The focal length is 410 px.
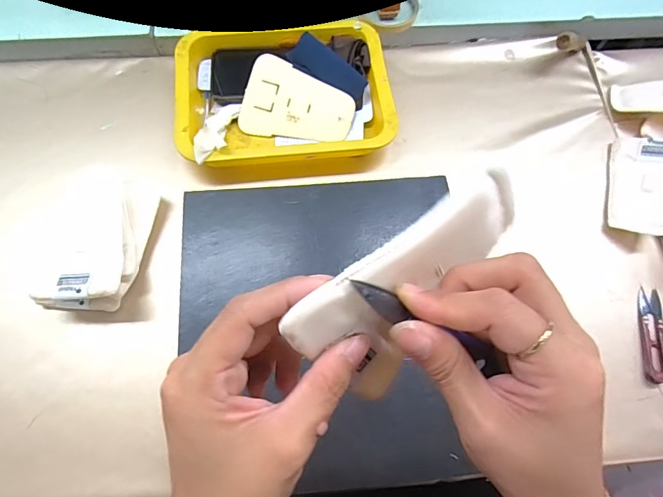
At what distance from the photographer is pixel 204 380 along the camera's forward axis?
162 millimetres

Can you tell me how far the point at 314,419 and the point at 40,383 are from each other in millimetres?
364

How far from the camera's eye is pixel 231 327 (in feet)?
0.543

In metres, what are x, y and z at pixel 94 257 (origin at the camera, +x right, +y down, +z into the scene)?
(-0.233, 0.009, 0.399)

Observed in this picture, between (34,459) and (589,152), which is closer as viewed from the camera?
(34,459)

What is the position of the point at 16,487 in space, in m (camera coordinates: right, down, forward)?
(-0.289, 0.219, 0.368)

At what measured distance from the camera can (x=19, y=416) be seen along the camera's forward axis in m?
0.388

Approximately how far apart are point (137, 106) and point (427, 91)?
0.375m

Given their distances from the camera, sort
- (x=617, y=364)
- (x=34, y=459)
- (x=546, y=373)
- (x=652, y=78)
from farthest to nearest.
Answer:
1. (x=652, y=78)
2. (x=617, y=364)
3. (x=34, y=459)
4. (x=546, y=373)

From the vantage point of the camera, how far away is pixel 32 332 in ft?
1.352

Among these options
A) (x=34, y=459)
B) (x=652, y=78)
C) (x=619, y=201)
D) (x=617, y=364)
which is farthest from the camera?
(x=652, y=78)

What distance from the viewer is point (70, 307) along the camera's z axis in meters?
0.417

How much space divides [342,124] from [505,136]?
0.211m

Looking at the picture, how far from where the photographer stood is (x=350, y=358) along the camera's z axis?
0.187 m

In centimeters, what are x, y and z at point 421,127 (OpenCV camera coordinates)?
(11.5, -15.5, 53.4)

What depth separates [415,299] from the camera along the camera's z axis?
179mm

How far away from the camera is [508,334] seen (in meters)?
0.163

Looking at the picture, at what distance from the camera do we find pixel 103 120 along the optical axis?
506 mm

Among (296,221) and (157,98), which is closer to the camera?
(296,221)

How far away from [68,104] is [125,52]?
0.341 ft

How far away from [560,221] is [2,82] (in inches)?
28.56

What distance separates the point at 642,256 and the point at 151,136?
23.26 inches

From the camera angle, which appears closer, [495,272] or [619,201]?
[495,272]
